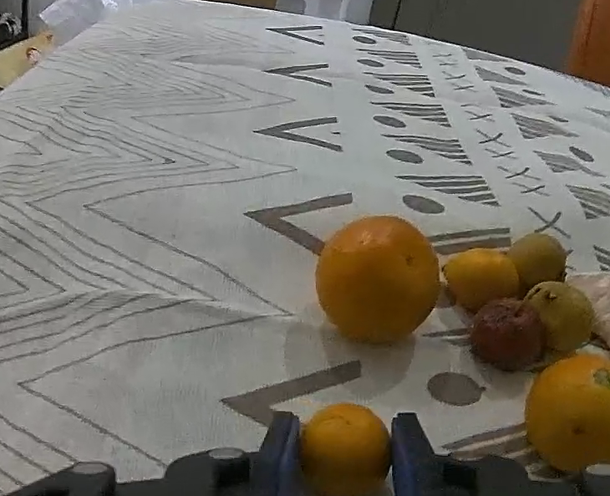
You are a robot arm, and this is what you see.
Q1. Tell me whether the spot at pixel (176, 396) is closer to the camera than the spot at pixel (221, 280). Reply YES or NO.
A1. YES

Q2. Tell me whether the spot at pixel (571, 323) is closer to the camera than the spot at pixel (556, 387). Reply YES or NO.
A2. NO

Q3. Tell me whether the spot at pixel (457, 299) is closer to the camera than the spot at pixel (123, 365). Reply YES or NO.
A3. NO

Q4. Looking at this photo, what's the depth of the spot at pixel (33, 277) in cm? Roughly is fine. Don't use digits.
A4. Twenty centimetres

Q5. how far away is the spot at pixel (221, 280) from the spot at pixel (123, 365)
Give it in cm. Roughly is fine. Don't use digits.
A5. Five centimetres

